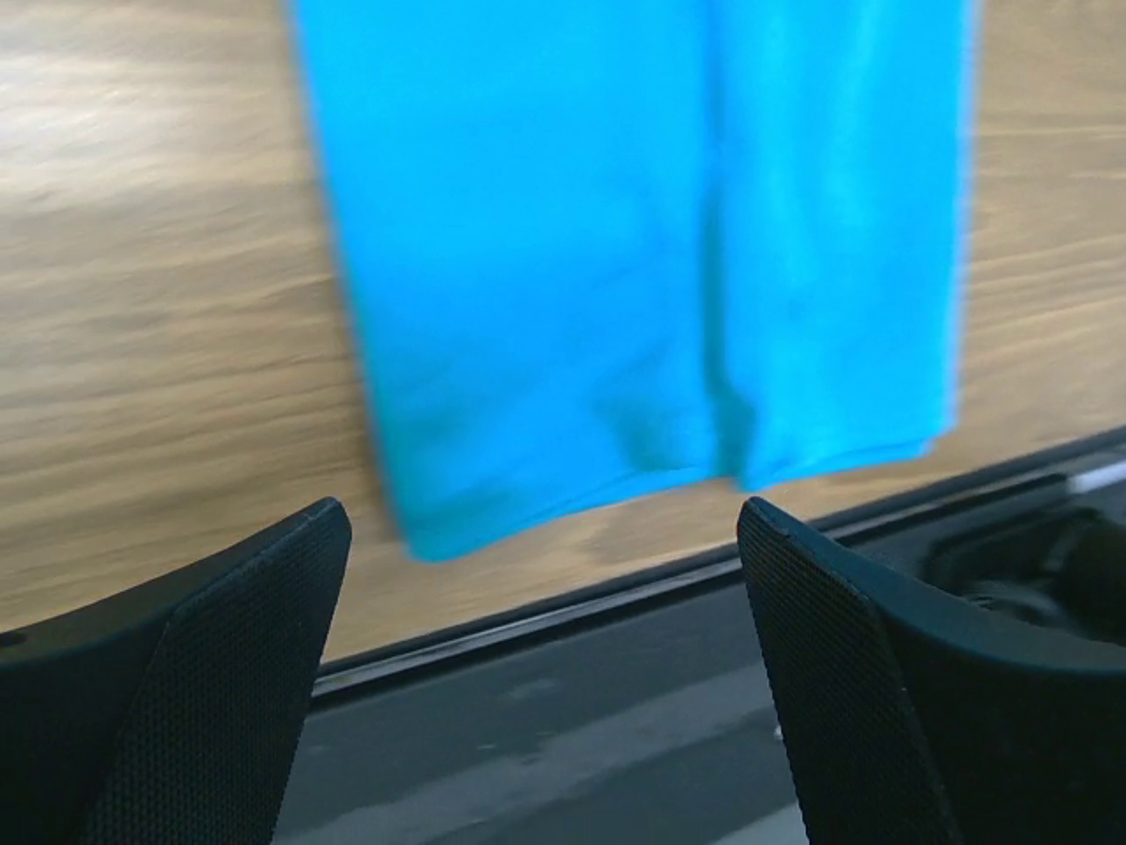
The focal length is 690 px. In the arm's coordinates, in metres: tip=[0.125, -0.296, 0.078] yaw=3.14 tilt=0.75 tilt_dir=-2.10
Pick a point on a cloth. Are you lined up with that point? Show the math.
Cloth: at (651, 233)
Spot straight below the gripper: (457, 448)
Gap right in the picture ~ 0.066 m
Gap up in the picture ~ 0.062 m
Picture right, in the arm's axes = (cos(yaw), sin(yaw)) = (cos(3.14), sin(3.14)) = (-1.000, 0.002)
Picture up, in the arm's axes = (-sin(yaw), cos(yaw)) = (-0.002, -1.000)
Move = gap right * picture right + gap up * picture up = 0.066 * (-1.000, 0.002) + 0.062 * (-0.002, -1.000) = (-0.066, -0.062) m
Target = tip + move = (0.125, -0.296) + (-0.066, -0.062) = (0.059, -0.358) m
Length of the move = sqrt((-0.066)**2 + (-0.062)**2) = 0.091 m
Lined up (within 0.02 m)? 0.091 >= 0.02, so no
